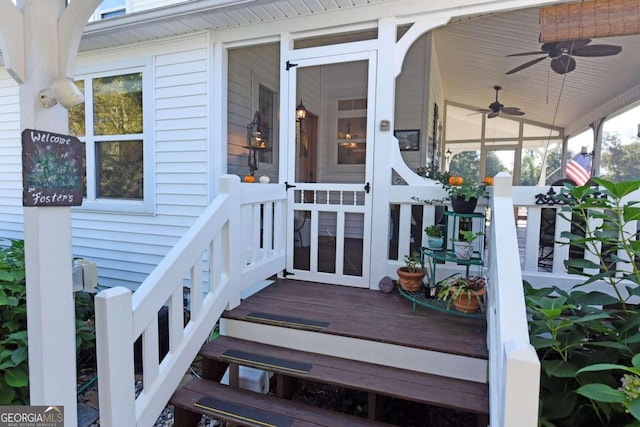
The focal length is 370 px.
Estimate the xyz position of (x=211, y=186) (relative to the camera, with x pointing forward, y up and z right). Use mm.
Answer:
(3756, 275, -1105)

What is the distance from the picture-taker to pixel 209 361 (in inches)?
85.7

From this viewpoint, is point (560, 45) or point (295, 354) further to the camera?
point (560, 45)

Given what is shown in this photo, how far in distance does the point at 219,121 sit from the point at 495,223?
281 centimetres

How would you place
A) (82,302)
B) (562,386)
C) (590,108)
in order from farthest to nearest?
(590,108)
(82,302)
(562,386)

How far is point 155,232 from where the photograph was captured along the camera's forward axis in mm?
4125

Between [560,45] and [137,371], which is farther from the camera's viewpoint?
[560,45]

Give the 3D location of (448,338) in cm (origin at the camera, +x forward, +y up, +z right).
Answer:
(207, -70, 72)

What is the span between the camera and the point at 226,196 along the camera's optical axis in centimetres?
240

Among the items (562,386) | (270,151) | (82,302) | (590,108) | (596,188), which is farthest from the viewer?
(590,108)

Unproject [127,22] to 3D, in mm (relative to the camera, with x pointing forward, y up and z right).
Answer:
(3557, 1841, -1856)

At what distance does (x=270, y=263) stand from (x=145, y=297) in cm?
140

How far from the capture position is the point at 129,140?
13.6 ft

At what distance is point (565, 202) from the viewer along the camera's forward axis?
221 cm

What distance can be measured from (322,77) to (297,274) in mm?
1980

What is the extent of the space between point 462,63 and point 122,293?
19.9ft

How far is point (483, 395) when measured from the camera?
1784mm

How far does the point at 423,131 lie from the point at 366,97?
6.86 feet

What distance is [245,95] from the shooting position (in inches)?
172

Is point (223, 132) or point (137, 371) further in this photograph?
point (223, 132)

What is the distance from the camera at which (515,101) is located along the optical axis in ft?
26.2

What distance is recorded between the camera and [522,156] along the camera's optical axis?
397 inches

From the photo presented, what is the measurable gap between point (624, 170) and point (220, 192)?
374 inches
